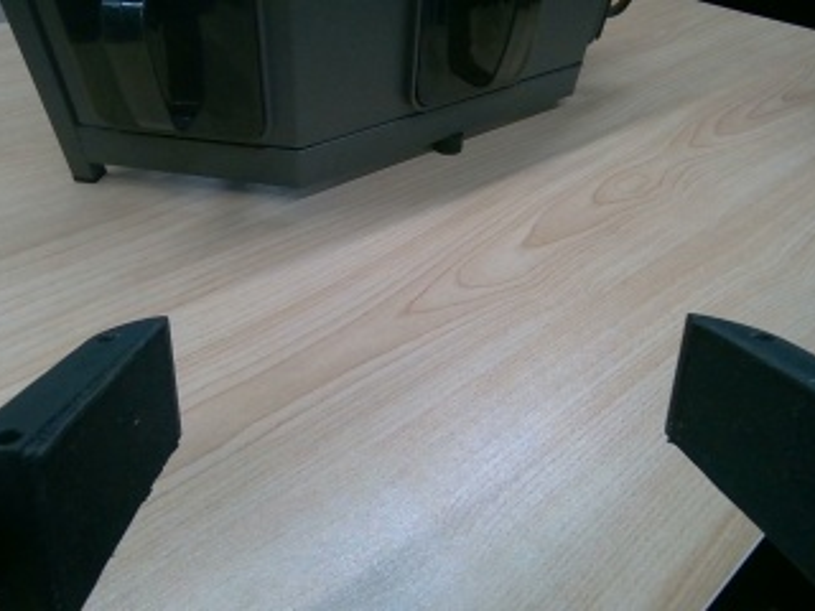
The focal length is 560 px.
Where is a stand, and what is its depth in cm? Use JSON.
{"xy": [309, 77], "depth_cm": 21.8}
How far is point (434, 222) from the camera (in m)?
0.25
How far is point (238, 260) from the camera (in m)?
0.23
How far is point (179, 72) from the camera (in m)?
0.21
